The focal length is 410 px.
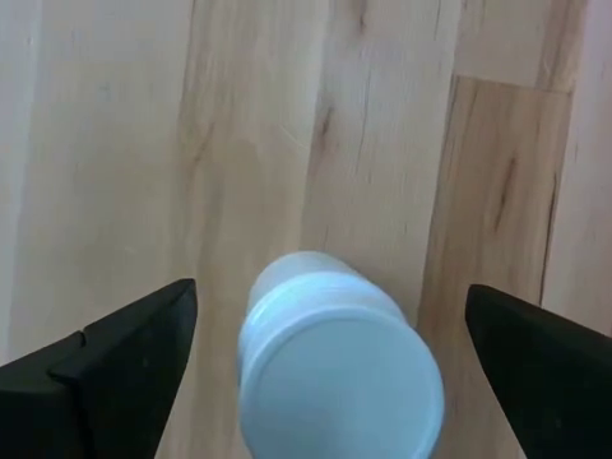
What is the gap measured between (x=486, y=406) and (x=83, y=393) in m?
0.134

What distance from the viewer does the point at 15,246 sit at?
0.428ft

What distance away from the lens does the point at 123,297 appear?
0.438 feet

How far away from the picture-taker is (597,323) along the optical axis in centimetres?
14.7

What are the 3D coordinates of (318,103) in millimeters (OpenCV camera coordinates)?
(4, -41, 136)

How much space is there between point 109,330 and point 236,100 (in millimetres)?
86

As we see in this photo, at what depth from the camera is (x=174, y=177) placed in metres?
0.134

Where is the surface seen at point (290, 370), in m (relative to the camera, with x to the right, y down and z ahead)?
(-0.003, 0.023, 0.067)

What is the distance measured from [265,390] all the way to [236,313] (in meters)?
0.071

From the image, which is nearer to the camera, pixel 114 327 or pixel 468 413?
pixel 114 327

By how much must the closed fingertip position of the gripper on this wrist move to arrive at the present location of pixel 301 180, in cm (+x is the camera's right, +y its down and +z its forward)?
(-1.0, -3.6, 2.7)

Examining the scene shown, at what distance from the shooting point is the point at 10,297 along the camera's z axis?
13.1cm

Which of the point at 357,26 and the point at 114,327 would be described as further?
the point at 357,26

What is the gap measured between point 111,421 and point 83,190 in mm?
88

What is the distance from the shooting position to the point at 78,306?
0.133 m

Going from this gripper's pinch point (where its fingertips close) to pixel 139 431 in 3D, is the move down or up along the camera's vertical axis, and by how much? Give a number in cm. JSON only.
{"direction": "down", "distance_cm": 1.8}

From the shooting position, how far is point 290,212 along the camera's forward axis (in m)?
0.137

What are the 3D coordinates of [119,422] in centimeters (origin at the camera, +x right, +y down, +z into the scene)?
(-3.2, 3.3, 6.9)

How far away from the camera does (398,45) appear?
13.8 centimetres

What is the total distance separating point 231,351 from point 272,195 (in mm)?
53

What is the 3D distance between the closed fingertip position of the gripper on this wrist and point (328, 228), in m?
0.035

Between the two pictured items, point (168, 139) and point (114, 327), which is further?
point (168, 139)

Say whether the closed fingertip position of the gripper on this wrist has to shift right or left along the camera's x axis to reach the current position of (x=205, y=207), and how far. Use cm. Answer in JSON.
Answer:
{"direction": "left", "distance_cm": 4.1}

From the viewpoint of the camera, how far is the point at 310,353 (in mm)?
68

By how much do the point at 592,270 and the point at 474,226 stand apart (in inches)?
1.82
